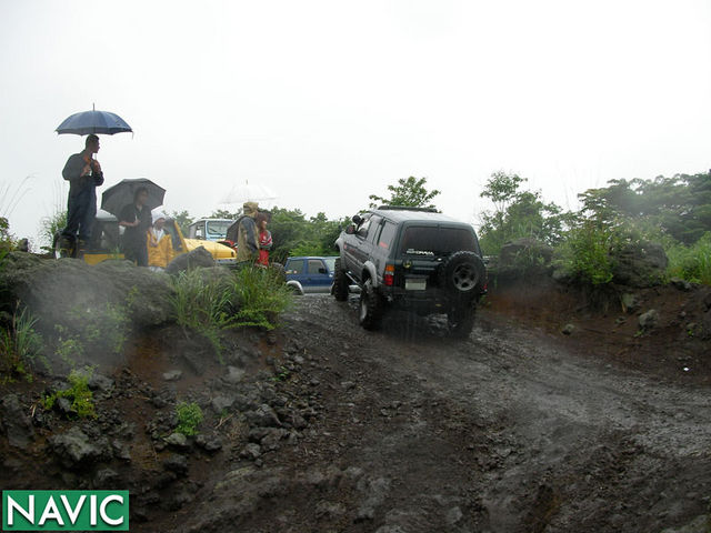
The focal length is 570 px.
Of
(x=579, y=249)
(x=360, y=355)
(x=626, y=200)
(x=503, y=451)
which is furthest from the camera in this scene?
(x=626, y=200)

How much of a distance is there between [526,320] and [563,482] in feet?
20.9

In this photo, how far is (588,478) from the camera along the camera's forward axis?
4.88m

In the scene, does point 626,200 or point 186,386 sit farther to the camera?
point 626,200

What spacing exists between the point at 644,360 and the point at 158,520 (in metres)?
6.86

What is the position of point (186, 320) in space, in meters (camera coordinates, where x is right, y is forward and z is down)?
(-1.98, 6.70, 0.63)

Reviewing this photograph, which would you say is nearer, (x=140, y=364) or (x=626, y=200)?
(x=140, y=364)

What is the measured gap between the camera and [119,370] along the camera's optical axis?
582cm

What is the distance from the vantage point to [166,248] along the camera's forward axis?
9.53m

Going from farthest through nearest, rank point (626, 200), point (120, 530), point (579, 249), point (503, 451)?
point (626, 200), point (579, 249), point (503, 451), point (120, 530)

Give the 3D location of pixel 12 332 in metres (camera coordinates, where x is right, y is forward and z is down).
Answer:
(-3.29, 5.48, 0.63)

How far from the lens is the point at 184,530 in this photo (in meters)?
4.42

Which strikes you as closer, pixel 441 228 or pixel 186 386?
pixel 186 386

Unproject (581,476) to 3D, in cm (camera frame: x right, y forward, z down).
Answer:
(194, 492, 181)

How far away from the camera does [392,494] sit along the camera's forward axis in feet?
16.1

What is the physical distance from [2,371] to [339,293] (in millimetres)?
7562

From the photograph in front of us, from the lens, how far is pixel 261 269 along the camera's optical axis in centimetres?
801

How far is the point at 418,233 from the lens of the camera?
930 centimetres

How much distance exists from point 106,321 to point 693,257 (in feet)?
31.0

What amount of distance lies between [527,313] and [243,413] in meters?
7.05

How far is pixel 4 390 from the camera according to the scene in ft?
16.0

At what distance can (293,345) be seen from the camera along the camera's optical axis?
765 cm

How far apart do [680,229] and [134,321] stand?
1606 cm
